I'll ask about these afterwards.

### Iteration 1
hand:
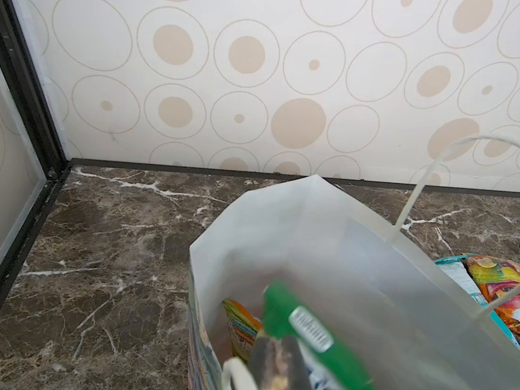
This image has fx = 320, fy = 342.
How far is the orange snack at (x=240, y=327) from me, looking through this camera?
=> 28.4 cm

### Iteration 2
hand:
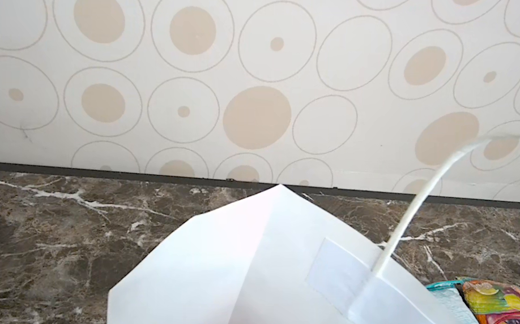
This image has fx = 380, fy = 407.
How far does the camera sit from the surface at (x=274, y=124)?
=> 59.8 cm
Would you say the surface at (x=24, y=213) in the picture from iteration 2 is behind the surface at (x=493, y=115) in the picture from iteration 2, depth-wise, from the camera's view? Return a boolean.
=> false
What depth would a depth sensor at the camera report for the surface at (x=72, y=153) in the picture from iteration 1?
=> 59.6 cm
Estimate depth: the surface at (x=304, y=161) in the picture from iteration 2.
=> 65.4 cm
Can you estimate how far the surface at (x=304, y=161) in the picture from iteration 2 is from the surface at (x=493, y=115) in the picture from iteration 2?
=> 31.5 cm
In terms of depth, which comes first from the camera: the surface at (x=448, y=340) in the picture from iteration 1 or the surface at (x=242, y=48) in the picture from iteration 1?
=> the surface at (x=448, y=340) in the picture from iteration 1
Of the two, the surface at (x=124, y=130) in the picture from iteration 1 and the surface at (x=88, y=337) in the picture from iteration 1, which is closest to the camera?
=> the surface at (x=88, y=337) in the picture from iteration 1
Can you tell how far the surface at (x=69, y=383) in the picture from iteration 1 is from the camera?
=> 36.6 cm
